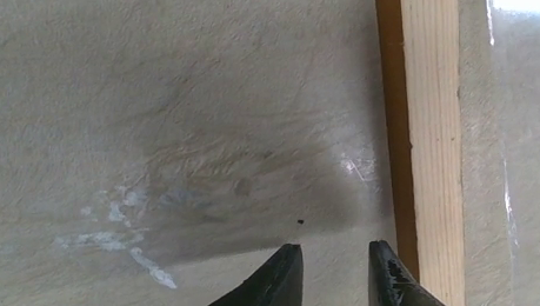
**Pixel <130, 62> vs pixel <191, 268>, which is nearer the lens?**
Pixel <130, 62>

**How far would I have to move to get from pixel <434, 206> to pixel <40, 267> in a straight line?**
114 millimetres

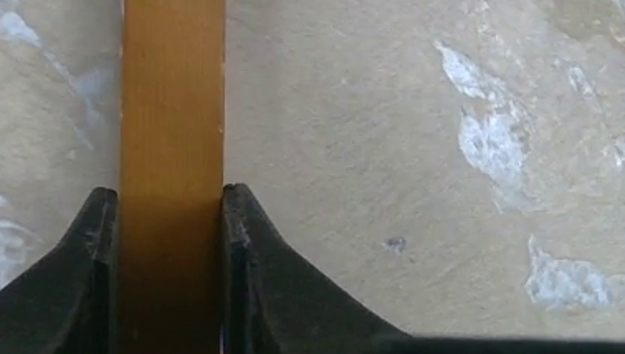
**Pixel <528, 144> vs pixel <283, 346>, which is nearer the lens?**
Pixel <283, 346>

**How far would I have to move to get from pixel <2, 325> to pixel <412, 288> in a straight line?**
115 millimetres

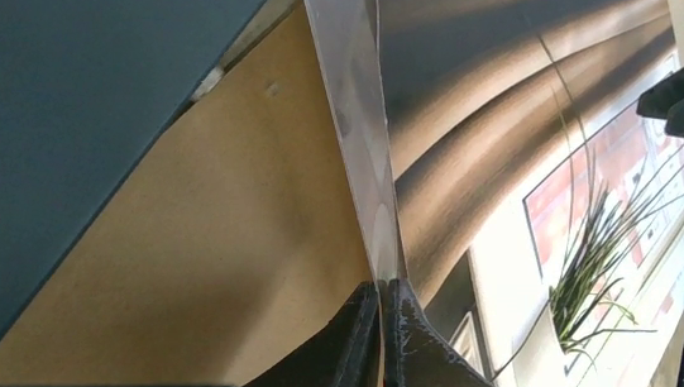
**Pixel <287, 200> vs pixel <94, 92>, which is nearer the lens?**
Pixel <94, 92>

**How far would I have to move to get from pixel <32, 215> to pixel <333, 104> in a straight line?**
101 millimetres

